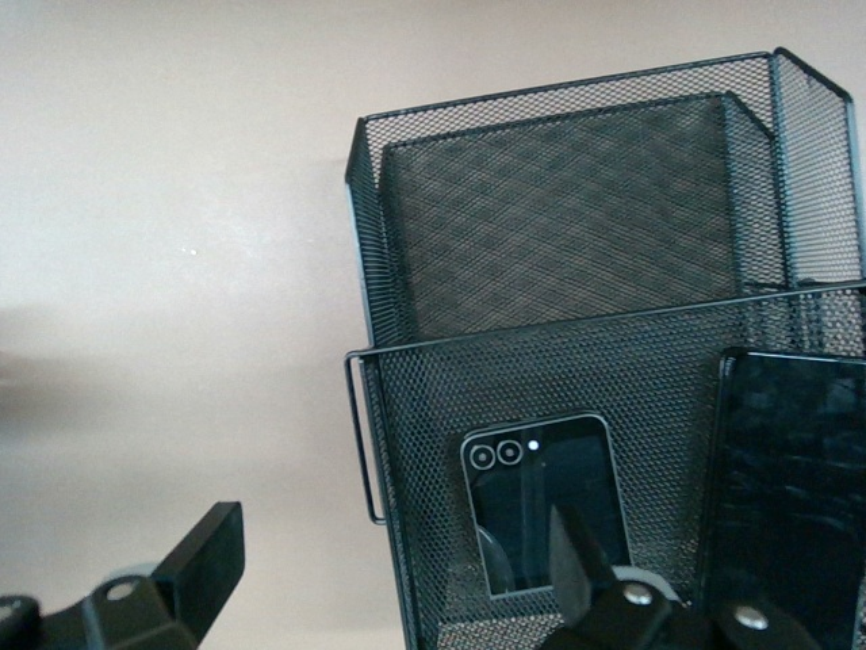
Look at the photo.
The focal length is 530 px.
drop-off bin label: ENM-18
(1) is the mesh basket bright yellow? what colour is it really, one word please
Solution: black
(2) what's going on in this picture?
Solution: a black two-section wire mesh basket sits on a pale surface with a small dual-camera phone and a larger dark glossy device in its front section, and dark gripper jaws reach in from the bottom edge.
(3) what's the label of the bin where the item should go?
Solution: it should go in the bin labelled ENM-18.
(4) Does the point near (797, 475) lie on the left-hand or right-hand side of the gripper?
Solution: right
